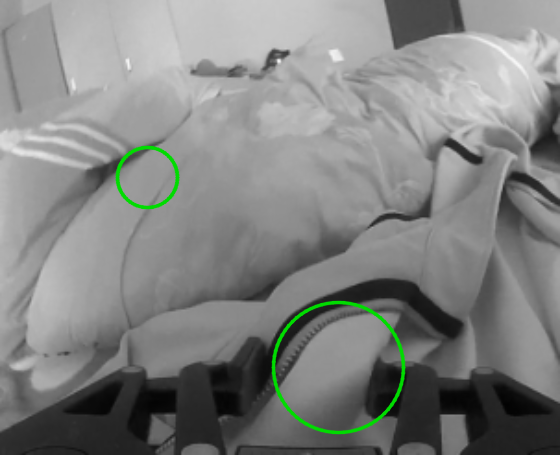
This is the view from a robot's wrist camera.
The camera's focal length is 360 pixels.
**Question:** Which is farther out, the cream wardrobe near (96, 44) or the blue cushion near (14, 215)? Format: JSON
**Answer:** {"result": "cream wardrobe"}

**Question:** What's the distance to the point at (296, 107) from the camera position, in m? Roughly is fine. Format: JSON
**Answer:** {"result_m": 0.55}

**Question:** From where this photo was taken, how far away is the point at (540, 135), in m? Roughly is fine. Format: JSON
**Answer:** {"result_m": 0.62}

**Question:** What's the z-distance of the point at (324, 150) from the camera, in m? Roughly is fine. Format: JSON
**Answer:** {"result_m": 0.44}

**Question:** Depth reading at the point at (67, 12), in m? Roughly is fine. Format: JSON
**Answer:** {"result_m": 1.57}

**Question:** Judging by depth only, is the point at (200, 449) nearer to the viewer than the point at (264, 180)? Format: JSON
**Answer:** {"result": true}

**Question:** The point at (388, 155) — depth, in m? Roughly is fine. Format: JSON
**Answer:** {"result_m": 0.45}

